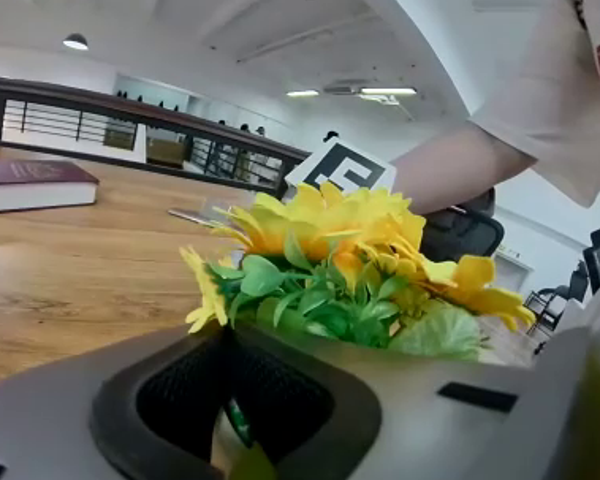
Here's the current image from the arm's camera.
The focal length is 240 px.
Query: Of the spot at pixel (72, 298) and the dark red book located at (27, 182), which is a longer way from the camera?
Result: The dark red book located at (27, 182) is the more distant one.
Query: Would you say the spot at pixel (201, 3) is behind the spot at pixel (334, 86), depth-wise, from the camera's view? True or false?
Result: False.
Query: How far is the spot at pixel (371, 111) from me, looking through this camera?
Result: Around 5.07 m.
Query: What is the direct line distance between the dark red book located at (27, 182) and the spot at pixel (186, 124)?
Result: 0.66 m or so.
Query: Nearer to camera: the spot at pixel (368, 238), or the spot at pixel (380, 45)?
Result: The closer one is the spot at pixel (368, 238).
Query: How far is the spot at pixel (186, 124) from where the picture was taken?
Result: Maybe 0.74 m.
